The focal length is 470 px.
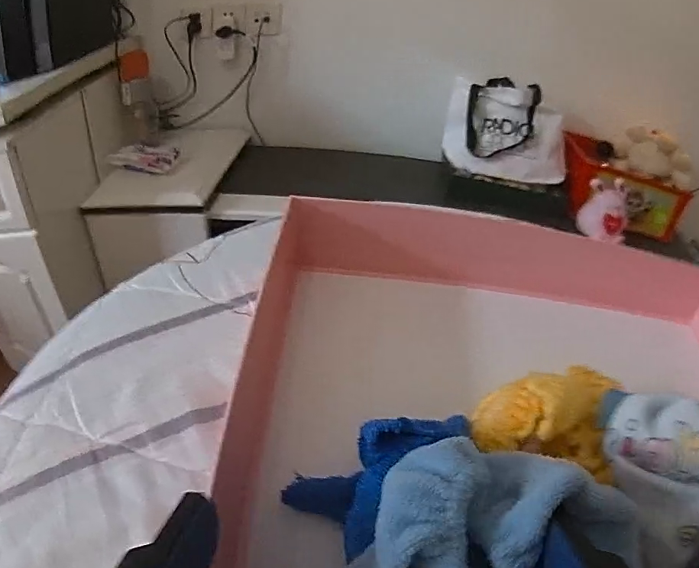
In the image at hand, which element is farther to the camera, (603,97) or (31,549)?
(603,97)

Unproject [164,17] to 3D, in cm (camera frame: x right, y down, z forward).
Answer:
(-47.0, -70.5, 104.8)

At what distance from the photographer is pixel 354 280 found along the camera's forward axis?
0.306 meters

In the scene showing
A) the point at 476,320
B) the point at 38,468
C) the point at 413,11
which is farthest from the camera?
the point at 413,11

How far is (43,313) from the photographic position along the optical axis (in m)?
0.927

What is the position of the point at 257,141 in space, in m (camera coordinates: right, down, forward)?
(-0.246, -0.392, 1.262)

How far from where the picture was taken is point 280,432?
0.728ft

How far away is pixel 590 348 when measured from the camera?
27.8cm

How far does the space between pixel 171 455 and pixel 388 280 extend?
16.9 centimetres

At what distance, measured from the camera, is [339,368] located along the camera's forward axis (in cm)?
25.3

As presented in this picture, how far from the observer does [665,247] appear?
1104mm

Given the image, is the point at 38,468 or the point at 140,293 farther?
the point at 140,293

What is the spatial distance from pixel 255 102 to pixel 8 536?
3.880 feet

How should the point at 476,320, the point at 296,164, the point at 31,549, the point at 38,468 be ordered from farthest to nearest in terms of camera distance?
the point at 296,164, the point at 476,320, the point at 38,468, the point at 31,549

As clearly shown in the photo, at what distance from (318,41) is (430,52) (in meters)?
0.267

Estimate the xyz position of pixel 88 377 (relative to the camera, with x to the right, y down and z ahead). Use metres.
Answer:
(-0.152, 0.047, 0.250)

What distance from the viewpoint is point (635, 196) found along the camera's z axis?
40.74 inches

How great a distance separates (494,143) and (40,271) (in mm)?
1029

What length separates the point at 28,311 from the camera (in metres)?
0.909

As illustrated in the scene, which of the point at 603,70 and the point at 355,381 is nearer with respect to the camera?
the point at 355,381

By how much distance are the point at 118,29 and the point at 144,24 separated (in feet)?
0.251

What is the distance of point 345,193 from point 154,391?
3.047ft

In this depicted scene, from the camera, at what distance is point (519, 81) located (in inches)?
42.81
